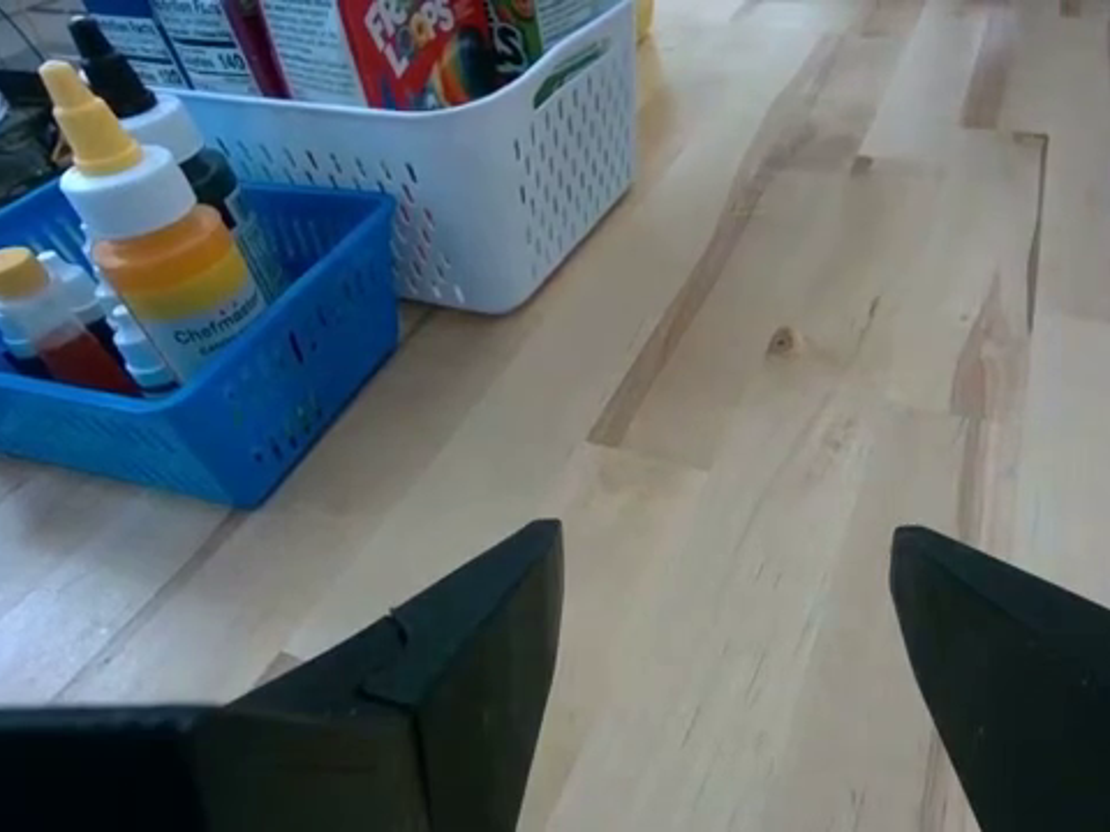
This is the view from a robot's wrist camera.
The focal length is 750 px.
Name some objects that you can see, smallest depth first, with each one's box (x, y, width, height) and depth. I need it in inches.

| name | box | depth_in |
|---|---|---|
| black capped bottle | [69, 16, 218, 284] | 8.6 |
| white plastic basket | [178, 0, 458, 314] | 10.1 |
| red food box | [340, 0, 166, 111] | 10.3 |

